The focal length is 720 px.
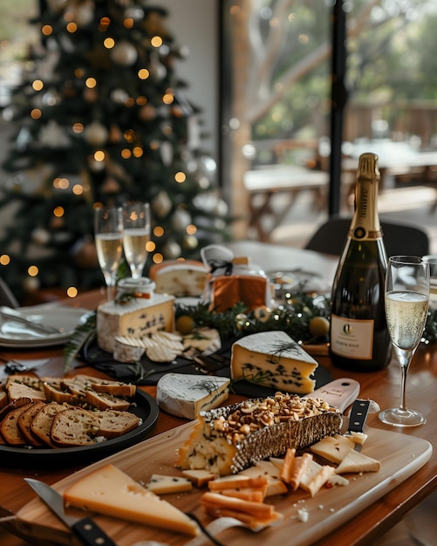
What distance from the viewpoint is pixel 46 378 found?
132 centimetres

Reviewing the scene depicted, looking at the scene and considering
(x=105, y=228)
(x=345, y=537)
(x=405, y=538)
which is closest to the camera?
(x=345, y=537)

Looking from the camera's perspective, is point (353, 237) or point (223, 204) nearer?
point (353, 237)

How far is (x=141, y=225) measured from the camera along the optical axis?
1.75 metres

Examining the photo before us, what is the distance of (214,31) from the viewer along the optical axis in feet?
18.8

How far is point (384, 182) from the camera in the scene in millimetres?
4949

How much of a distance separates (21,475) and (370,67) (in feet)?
14.2

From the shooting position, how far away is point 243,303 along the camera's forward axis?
1.74m

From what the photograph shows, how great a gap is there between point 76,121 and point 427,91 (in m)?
2.25

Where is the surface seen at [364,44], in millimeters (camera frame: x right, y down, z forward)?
(974, -1525, 4828)

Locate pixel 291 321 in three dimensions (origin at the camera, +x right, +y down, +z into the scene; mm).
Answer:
(164, 108, 1614)

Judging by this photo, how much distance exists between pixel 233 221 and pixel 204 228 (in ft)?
0.75

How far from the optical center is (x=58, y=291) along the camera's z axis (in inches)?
176

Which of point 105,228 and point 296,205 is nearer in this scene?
point 105,228

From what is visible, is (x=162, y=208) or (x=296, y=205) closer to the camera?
(x=162, y=208)

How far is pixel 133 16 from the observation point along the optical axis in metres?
4.33

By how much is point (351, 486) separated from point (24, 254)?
3.68 meters

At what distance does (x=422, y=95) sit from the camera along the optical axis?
185 inches

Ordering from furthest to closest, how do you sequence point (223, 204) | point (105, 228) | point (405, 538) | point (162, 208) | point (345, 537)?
1. point (223, 204)
2. point (162, 208)
3. point (105, 228)
4. point (405, 538)
5. point (345, 537)

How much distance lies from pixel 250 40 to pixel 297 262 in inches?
140

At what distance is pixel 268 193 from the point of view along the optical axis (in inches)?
222

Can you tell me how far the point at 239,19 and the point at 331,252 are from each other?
3.41 metres

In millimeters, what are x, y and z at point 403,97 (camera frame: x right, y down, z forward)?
(1227, -1166, 4793)
